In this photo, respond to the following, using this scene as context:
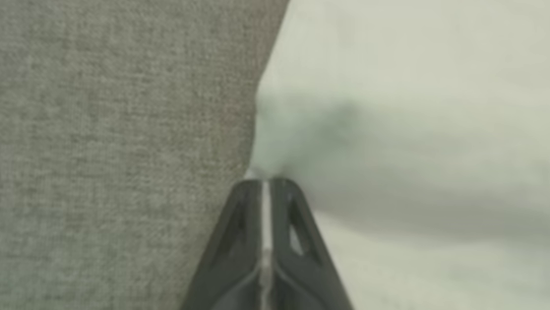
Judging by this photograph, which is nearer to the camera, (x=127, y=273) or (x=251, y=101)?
(x=127, y=273)

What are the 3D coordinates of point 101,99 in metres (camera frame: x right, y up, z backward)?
(-0.036, 0.011, -0.097)

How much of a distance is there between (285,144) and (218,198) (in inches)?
0.75

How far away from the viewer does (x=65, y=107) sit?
3.74 inches

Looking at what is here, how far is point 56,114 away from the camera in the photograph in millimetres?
94

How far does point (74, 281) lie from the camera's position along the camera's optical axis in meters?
0.082

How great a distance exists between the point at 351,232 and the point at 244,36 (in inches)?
1.99

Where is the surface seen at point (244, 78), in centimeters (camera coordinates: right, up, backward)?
(-0.7, 1.7, -10.7)

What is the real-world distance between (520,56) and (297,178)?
0.077m

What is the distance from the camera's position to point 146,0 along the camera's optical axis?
0.111 metres

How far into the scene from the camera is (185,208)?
9.1cm

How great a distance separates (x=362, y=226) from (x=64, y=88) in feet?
0.223

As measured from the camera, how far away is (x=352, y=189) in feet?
0.332

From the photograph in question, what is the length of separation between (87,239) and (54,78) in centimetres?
3.5

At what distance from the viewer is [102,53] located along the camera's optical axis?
0.336ft

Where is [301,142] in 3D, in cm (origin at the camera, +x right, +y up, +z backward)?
(0.5, 0.3, -10.3)

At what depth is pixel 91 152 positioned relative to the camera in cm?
9.2

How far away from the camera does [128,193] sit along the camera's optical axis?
0.296 ft
